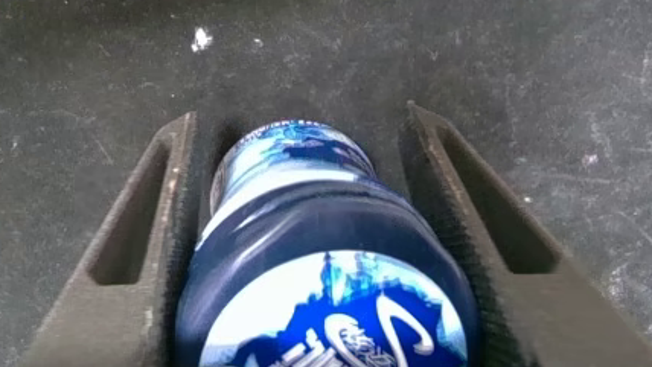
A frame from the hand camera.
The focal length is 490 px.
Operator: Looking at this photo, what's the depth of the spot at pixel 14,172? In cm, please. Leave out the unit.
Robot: 13.1
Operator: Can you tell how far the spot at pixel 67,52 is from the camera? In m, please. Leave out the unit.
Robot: 0.125
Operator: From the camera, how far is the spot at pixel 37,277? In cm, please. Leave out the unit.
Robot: 14.0
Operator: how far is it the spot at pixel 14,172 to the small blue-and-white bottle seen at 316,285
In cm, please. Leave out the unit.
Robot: 11.0
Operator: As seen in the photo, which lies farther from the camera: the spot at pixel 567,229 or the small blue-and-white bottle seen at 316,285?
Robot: spot at pixel 567,229
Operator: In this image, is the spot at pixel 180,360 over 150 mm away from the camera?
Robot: No
